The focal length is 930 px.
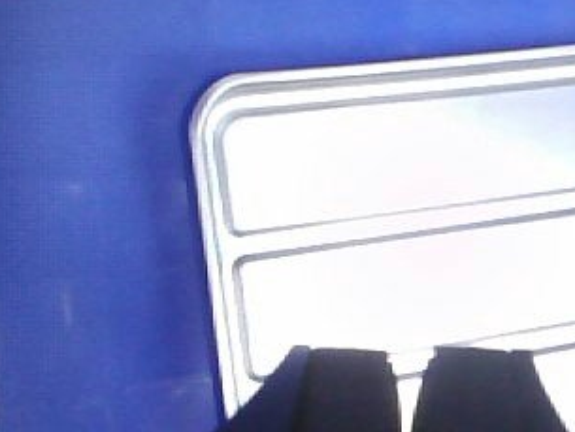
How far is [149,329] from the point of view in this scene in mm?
278

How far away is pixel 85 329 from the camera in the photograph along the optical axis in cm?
27.4

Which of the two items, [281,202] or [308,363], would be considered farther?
[281,202]

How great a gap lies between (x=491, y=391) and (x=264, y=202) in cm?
19.0

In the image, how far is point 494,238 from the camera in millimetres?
294

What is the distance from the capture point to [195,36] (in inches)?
11.03

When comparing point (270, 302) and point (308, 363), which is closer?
point (308, 363)

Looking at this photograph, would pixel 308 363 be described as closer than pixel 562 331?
Yes

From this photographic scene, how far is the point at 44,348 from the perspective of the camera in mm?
271

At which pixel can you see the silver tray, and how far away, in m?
(545, 242), 0.297 m

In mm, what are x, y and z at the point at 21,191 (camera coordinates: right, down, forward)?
(-75, -7, 275)

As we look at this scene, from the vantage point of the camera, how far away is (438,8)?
293mm

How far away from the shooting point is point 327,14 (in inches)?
11.31

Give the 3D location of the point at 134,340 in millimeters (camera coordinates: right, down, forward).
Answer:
(-44, 36, 276)

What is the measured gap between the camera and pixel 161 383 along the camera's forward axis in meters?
0.275

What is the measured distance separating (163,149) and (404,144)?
73 mm

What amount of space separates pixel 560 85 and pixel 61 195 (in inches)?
6.38

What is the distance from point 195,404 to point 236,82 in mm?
96
